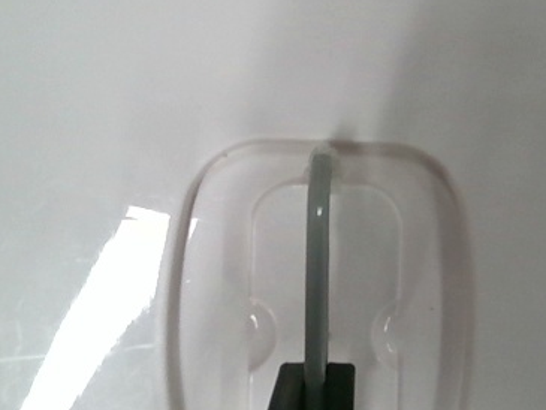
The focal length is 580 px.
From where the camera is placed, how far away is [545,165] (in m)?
0.19

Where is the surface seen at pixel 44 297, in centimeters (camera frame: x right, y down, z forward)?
(-7.2, 2.9, 19.8)

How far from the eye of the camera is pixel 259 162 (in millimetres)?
198

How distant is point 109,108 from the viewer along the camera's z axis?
19.5 centimetres

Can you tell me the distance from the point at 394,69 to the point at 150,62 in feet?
0.26

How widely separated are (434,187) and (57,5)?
0.444 ft

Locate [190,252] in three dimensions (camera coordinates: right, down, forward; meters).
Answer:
(-0.027, 0.016, 0.201)

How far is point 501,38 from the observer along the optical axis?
0.608 feet

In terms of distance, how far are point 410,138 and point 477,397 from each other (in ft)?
0.30

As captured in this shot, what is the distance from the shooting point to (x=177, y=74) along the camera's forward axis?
195mm

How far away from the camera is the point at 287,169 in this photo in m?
0.20

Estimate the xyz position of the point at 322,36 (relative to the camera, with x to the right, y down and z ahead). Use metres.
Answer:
(0.017, -0.056, 0.191)

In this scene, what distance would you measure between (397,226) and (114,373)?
0.10 meters

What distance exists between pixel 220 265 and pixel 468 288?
0.280 ft

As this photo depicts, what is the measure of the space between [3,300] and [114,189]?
0.157 ft

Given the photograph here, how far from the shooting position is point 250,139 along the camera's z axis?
197 mm

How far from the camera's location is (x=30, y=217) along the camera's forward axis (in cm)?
19.5

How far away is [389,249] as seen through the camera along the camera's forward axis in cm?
19.7
